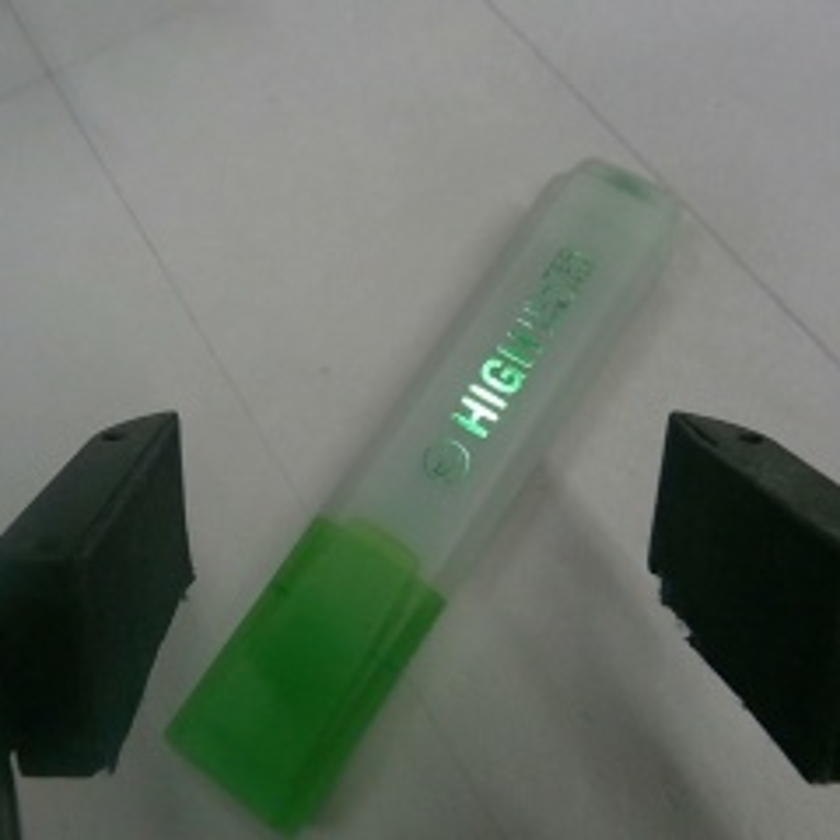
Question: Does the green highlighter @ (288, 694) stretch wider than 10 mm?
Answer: Yes

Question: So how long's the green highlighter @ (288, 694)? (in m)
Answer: Approximately 0.124 m

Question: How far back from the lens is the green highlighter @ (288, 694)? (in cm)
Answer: Approximately 10.6 cm

